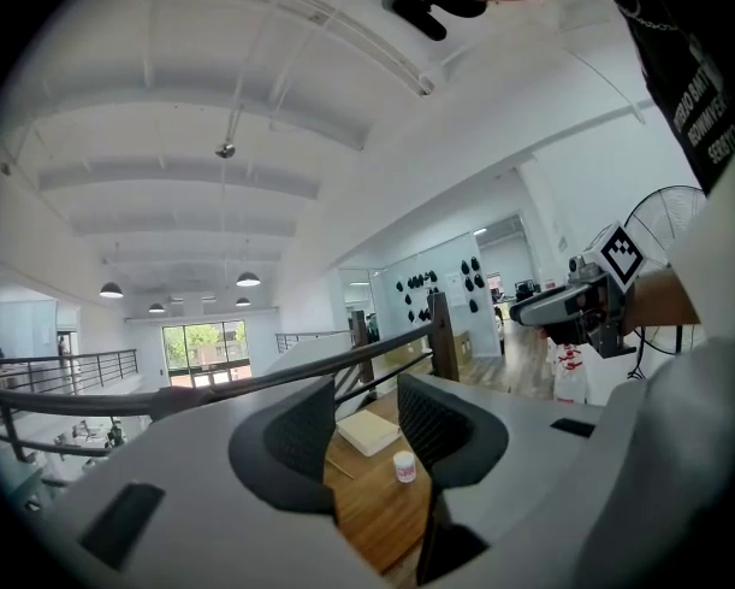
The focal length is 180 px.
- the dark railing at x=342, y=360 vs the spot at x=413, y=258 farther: The spot at x=413, y=258
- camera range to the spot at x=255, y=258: 464 cm
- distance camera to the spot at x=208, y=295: 443 cm
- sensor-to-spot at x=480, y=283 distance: 297 cm
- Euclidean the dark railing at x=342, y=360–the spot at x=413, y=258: 353 cm
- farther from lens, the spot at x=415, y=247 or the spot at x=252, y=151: The spot at x=415, y=247
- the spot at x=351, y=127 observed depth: 192 cm
